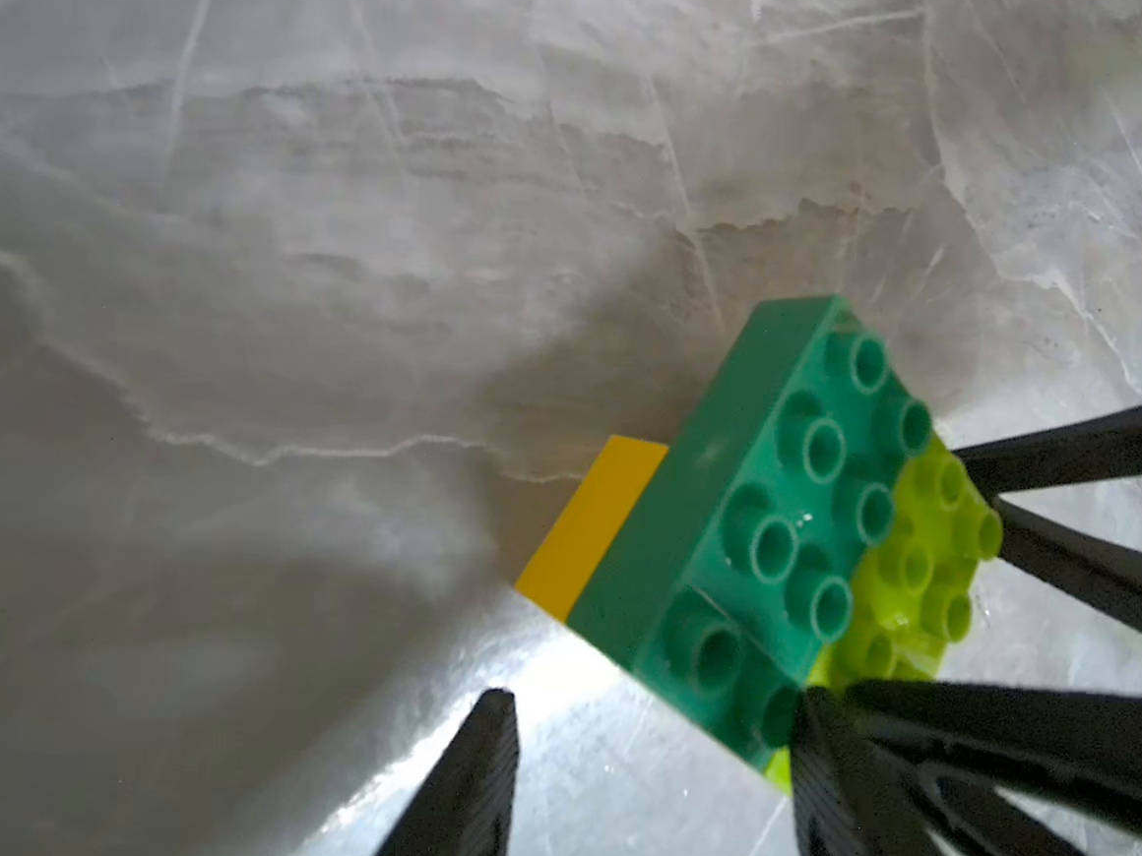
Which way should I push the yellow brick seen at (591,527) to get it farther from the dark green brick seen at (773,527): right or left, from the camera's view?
Left
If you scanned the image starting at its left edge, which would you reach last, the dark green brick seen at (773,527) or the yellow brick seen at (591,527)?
The dark green brick
